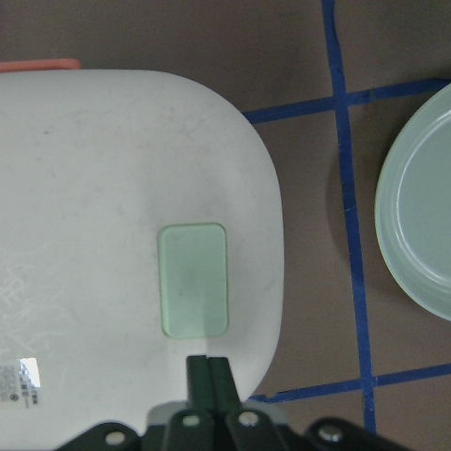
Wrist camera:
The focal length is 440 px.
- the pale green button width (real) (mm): 25
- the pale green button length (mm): 44
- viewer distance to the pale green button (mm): 164
